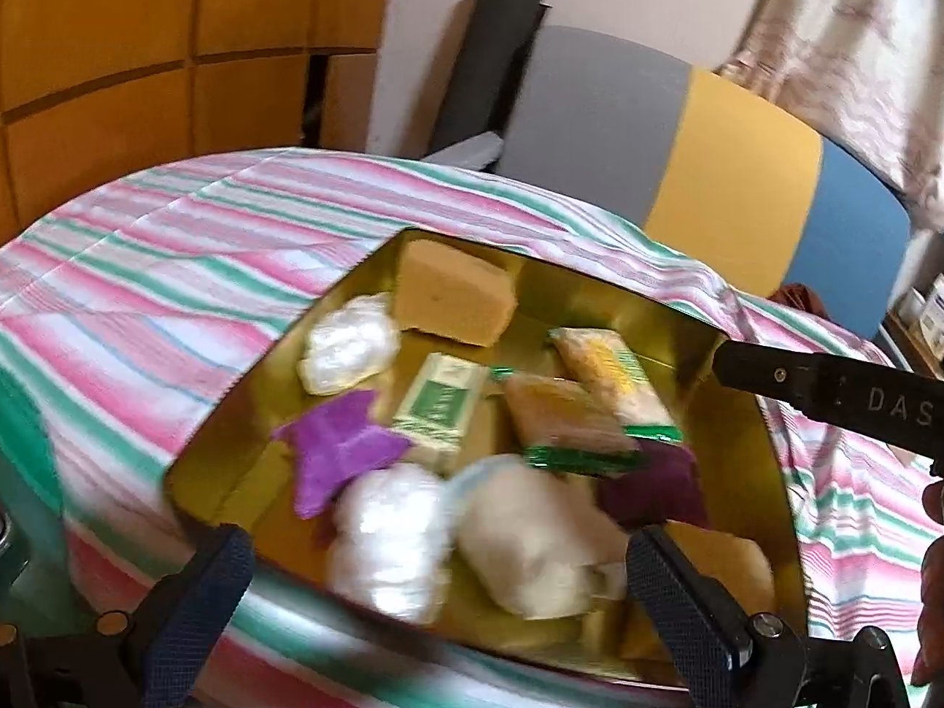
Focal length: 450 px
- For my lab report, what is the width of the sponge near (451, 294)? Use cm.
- Maybe 8.0 centimetres.
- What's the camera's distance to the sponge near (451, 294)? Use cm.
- It's about 28.7 centimetres away.
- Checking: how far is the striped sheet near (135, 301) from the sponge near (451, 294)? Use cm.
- My estimate is 24.2 centimetres.
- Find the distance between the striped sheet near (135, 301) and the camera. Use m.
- It's roughly 0.283 metres from the lens.
